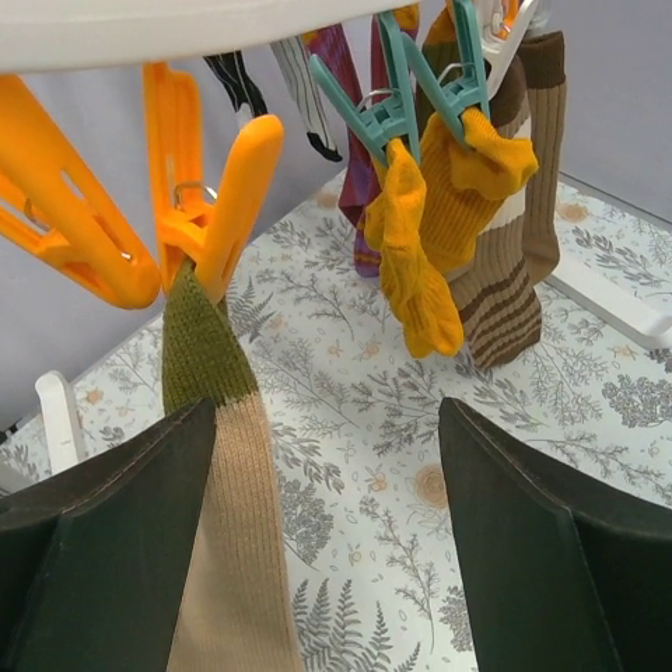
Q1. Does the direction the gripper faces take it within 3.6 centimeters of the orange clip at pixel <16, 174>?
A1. No

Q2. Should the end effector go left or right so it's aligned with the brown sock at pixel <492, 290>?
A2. Right

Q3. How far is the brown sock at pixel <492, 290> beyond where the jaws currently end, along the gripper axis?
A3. 22.5 centimeters

